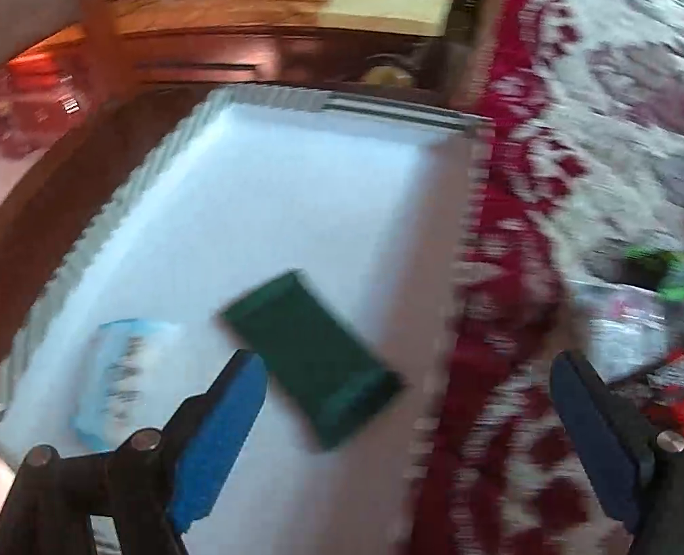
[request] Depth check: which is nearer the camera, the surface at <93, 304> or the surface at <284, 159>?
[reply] the surface at <93, 304>
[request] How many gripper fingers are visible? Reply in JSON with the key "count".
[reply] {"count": 2}
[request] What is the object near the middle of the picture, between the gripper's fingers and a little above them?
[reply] A dark green packet
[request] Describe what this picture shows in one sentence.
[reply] A slightly blurry view past two gripper fingers shows a shallow white-lined box with a couple of small items in it, beside a red and white patterned cloth with more items on it.
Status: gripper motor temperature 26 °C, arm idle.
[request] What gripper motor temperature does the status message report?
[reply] 26 °C
